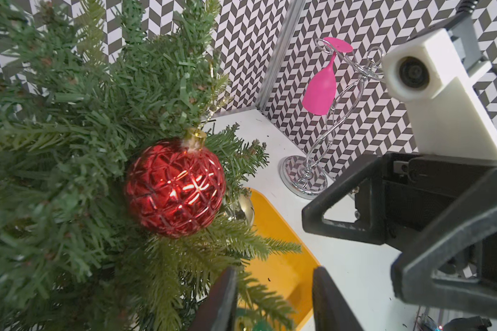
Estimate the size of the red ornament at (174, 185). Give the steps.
Physical size: about 5.0 cm
Edge pixels: (154, 145), (197, 231)
Apparent size = sqrt((197 - 154)^2 + (231 - 145)^2) = 96 px
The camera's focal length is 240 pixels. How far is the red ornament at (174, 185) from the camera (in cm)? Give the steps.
Distance = focal length * physical size / apparent size = 240 * 5.0 / 96 = 12.5 cm
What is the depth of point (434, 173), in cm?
14.6
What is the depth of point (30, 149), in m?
0.120
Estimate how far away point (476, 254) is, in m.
0.118
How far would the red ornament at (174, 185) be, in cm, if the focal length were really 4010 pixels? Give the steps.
Distance = focal length * physical size / apparent size = 4010 * 5.0 / 96 = 208.9 cm
